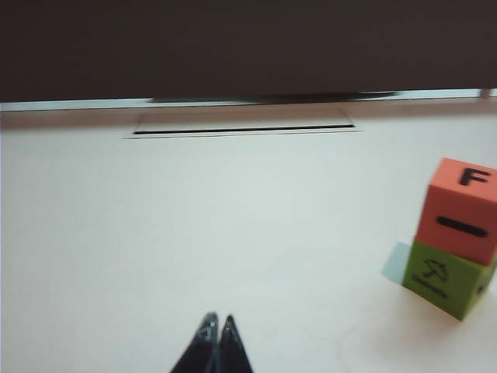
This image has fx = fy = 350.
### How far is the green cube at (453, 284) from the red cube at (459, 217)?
Around 55 millimeters

